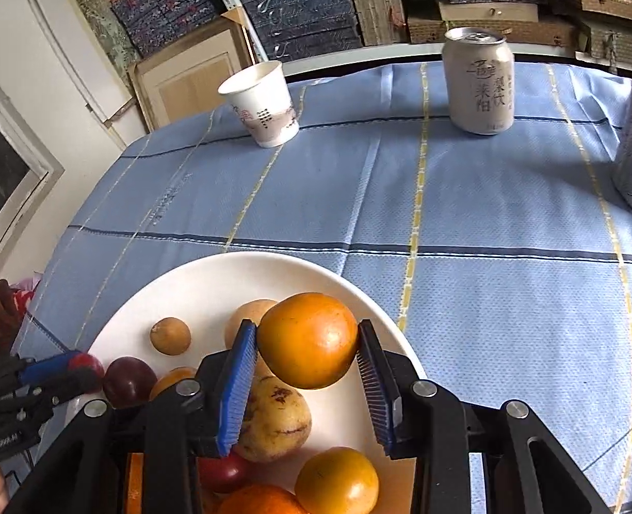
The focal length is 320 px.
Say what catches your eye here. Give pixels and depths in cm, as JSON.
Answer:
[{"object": "spotted pear", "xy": [272, 417], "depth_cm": 12.7}]

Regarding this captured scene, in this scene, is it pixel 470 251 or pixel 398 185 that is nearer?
pixel 470 251

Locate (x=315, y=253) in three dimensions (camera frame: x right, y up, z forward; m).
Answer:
(0.000, 0.003, 0.233)

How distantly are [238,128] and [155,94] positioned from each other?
1103 mm

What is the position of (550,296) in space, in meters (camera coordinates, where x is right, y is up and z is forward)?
(0.142, -0.025, 0.154)

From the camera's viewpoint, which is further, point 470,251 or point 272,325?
point 470,251

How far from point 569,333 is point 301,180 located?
25.0 cm

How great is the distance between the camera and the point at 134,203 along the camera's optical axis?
1.265ft

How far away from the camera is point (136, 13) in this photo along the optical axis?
954mm

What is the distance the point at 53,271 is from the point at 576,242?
60.2 centimetres

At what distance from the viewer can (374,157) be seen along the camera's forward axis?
274 mm

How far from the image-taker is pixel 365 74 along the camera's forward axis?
35.7cm

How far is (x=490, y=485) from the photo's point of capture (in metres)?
0.054

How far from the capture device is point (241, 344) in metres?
0.099

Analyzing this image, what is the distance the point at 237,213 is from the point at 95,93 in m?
1.348

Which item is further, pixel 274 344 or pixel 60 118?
pixel 60 118

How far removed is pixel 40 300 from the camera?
33.1 centimetres

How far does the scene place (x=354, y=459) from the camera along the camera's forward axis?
114 millimetres
